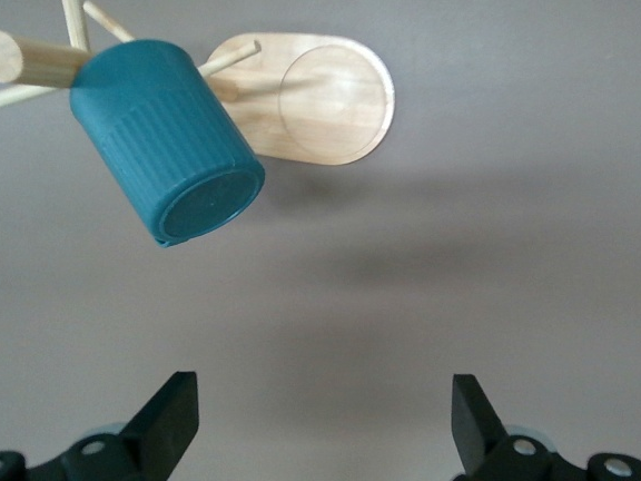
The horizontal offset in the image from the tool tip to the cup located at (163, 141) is 0.091 meters left.
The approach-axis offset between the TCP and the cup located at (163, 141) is 0.073 meters.
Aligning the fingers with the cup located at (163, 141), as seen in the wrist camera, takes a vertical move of 0.097 meters up.
